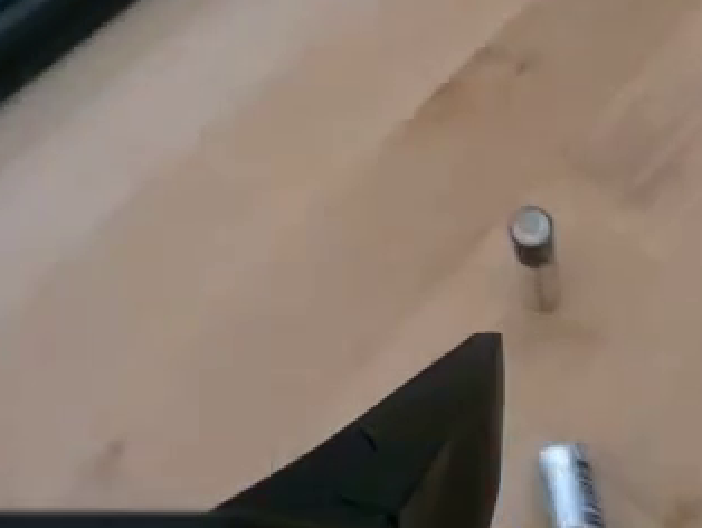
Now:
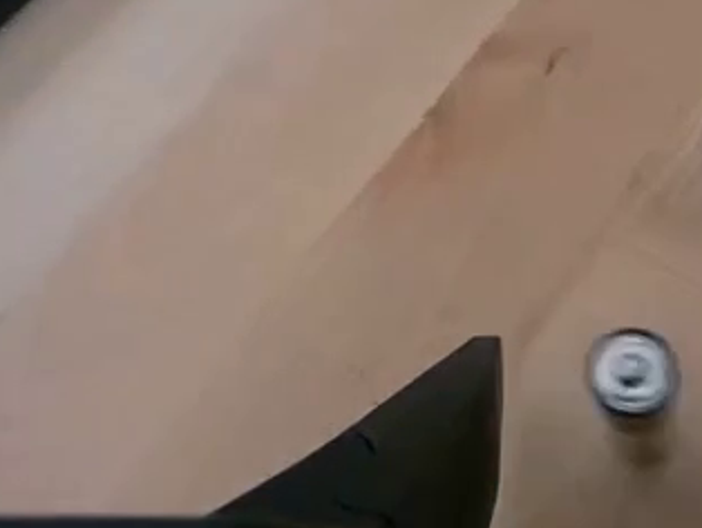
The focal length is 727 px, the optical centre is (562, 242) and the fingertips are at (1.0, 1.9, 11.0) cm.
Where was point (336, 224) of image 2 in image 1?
[370, 152]
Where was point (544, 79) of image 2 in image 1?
[516, 77]
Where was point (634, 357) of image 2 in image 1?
[535, 219]
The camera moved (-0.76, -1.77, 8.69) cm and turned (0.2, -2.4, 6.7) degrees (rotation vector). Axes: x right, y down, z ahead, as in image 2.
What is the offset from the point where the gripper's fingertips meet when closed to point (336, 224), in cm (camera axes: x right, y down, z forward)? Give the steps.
Match in image 1: (370, 152)
Lens distortion: small
With the camera's turn undone = (370, 152) rotated by (-0.2, 2.4, -6.7) degrees = (393, 176)
Parallax in x = 393 - 336 = 57 px
Pixels from centre = 393 - 562 = -169 px
Depth = (focal length * move right - pixels from centre * move ahead) / parallax = (727 * (-0.76) - (-169) * 8.69) / 57 = (-552.52 - (-1468.61)) / 57 = 916.09 / 57 = 16.1 cm
Right of the camera = (x - centre x) * depth / focal length = (336 - 562) * 16.1 / 727 = -5.0 cm
Down from the camera = (y - centre y) * depth / focal length = (224 - 242) * 16.1 / 727 = -0.4 cm
From the fingertips = (right, down, depth) - fingertips = (-5.0, -0.4, 16.1) - (1.0, 1.9, 11.0) = (-6.0, -2.3, 5.1) cm
Between the fingers? no
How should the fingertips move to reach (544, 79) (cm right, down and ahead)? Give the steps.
Match in image 1: (516, 77)
Lens distortion: small
With the camera's turn undone = (516, 77) rotated by (-0.2, 2.4, -6.7) degrees = (528, 85)
Parallax in x = 528 - 544 = -16 px
Pixels from centre = 528 - 562 = -34 px
Depth = (focal length * move right - pixels from centre * move ahead) / parallax = (727 * (-0.76) - (-34) * 8.69) / (-16) = (-552.52 - (-295.46)) / (-16) = -257.06 / (-16) = 16.1 cm
Right of the camera = (x - centre x) * depth / focal length = (544 - 562) * 16.1 / 727 = -0.4 cm
Down from the camera = (y - centre y) * depth / focal length = (79 - 242) * 16.1 / 727 = -3.6 cm
From the fingertips = (right, down, depth) - fingertips = (-0.4, -3.6, 16.1) - (1.0, 1.9, 11.0) = (-1.4, -5.5, 5.1) cm
Between the fingers? no
